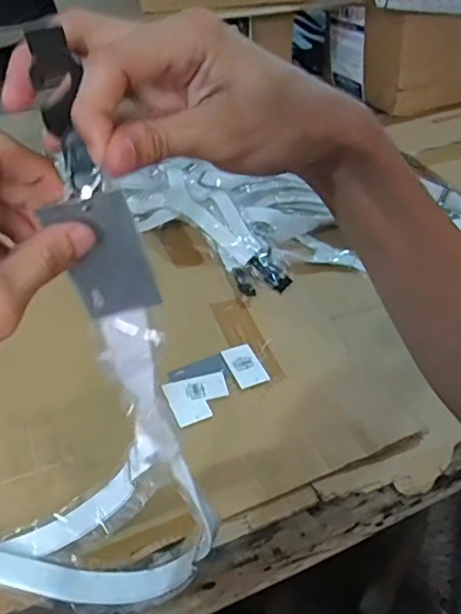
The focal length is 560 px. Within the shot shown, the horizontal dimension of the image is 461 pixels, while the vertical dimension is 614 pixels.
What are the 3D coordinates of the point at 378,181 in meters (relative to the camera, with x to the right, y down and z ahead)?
(0.072, -0.061, 0.271)

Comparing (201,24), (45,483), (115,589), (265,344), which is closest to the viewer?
(201,24)

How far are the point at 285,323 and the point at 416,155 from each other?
57.5cm

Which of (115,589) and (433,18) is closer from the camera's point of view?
(115,589)

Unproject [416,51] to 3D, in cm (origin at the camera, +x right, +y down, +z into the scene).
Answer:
(40.4, -55.6, 121.4)

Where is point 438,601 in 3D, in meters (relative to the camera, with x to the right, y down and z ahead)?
(0.477, 0.676, 1.273)

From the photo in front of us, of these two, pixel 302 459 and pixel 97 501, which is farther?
pixel 302 459

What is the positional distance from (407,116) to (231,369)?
3.372 feet

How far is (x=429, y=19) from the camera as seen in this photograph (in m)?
1.15

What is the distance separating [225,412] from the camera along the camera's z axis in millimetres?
649

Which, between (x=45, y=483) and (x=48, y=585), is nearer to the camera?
(x=48, y=585)

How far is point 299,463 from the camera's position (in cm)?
59.8

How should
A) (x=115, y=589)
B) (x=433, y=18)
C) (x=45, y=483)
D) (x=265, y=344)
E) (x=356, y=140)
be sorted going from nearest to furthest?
(x=356, y=140), (x=115, y=589), (x=45, y=483), (x=265, y=344), (x=433, y=18)

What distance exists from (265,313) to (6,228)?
541mm

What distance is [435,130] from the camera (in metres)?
1.27

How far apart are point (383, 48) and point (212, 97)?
111.4 centimetres

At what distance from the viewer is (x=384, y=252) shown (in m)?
0.30

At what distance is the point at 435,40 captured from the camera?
120.2 cm

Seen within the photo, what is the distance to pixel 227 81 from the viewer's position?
0.23m

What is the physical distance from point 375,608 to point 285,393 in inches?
28.58

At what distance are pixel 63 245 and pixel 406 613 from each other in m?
1.30

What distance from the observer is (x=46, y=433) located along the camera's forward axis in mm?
633

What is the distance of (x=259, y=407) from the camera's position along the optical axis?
0.66 meters
